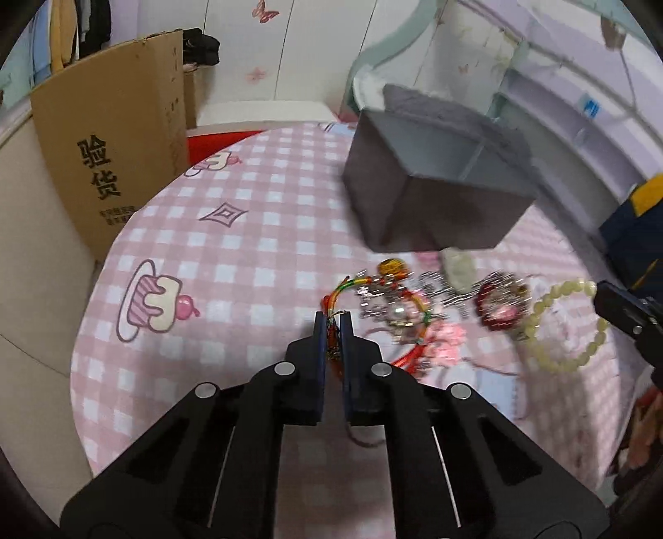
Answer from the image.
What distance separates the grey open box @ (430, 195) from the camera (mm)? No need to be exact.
Approximately 140mm
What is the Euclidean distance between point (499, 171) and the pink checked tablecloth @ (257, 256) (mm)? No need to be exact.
Approximately 228mm
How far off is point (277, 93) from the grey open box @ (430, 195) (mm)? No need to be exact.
Approximately 1306mm
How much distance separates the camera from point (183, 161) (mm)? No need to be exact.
Approximately 752mm
